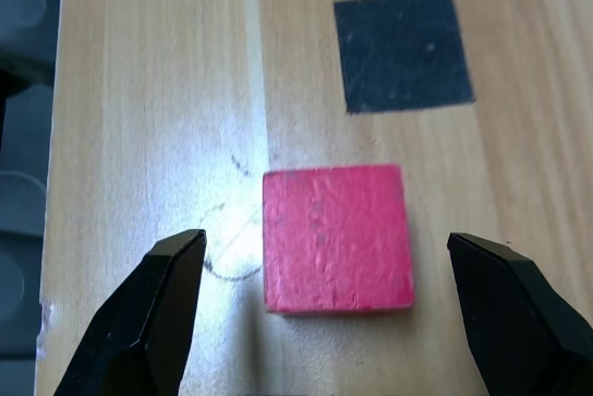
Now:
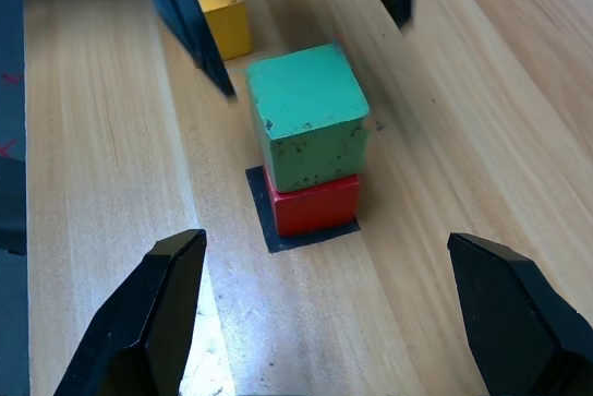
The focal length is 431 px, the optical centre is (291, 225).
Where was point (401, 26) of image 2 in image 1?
out of view
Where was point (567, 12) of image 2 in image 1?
out of view
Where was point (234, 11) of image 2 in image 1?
out of view
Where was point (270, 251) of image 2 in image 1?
[349, 111]
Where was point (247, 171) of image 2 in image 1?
[336, 6]
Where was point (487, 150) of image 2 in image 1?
out of view
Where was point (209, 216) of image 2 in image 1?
[277, 55]
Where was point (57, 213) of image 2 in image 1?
[92, 25]
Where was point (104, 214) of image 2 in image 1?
[147, 34]
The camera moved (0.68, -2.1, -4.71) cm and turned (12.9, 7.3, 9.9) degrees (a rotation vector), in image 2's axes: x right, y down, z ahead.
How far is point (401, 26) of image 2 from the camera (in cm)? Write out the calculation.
Match in image 1: out of view, so can't triangulate
Depth by eye ≈ 18.5 cm
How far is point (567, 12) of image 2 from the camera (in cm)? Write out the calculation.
Match in image 1: out of view, so can't triangulate
Depth by eye ≈ 28.6 cm
